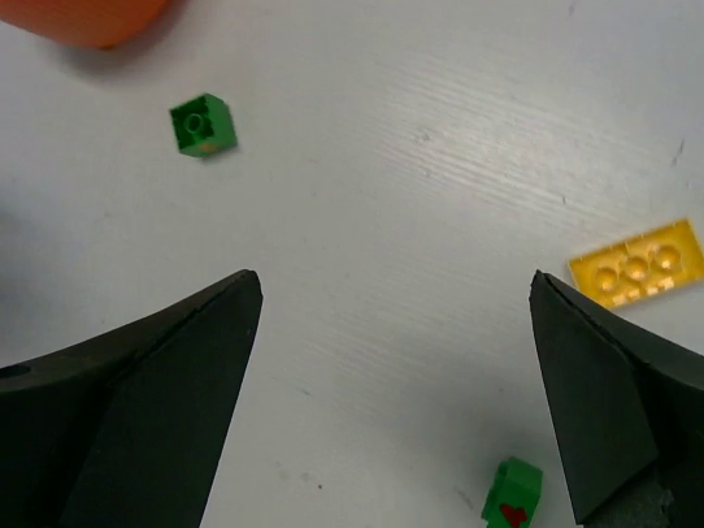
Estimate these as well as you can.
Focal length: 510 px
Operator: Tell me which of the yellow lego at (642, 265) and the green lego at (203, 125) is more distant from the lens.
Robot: the green lego
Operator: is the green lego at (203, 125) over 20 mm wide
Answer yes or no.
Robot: yes
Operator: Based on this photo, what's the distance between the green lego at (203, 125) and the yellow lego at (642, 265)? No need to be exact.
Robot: ~28 cm
